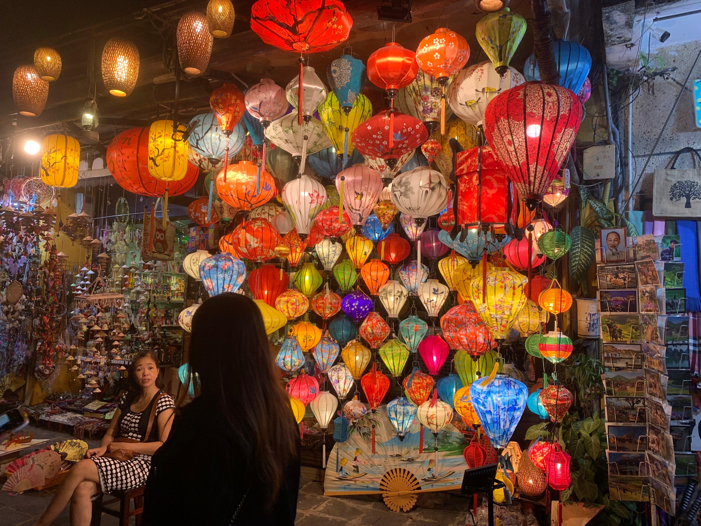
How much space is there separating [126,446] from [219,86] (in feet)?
8.54

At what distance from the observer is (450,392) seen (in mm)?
3805

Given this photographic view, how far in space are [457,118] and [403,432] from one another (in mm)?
2596

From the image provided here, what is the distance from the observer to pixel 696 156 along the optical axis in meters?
4.38

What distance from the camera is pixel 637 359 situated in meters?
3.28

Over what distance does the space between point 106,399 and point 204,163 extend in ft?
17.3

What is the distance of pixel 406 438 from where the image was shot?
4496 millimetres

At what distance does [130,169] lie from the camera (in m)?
3.31

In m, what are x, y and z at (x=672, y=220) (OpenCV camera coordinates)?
(3.03, -0.40, 4.33)

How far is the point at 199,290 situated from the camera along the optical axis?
658 centimetres

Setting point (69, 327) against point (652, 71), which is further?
point (69, 327)

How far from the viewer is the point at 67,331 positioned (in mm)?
7457

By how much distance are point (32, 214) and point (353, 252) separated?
4.52 metres

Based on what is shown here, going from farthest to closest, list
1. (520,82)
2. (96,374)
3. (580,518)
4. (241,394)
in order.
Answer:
(96,374)
(580,518)
(520,82)
(241,394)

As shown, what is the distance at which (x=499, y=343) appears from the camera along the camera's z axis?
3111 millimetres

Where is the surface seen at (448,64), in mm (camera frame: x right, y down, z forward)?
(530, -1069, 2482)

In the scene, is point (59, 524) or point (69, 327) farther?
point (69, 327)

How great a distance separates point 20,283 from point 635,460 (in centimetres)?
798

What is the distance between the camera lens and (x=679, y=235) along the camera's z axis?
4.25 meters

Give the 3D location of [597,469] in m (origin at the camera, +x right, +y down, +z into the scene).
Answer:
(1.88, 1.58, 3.50)

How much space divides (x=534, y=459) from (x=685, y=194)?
284 centimetres

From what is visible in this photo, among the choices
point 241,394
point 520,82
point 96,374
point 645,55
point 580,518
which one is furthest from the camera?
point 96,374

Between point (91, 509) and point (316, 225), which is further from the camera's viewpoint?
point (316, 225)
